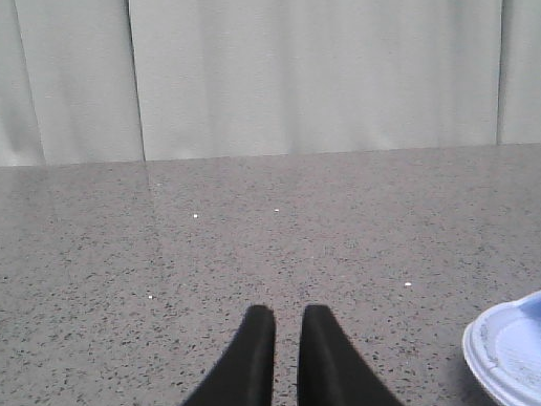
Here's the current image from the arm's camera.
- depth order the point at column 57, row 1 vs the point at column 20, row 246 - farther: point at column 57, row 1
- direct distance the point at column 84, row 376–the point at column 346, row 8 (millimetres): 480
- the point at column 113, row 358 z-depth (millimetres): 279
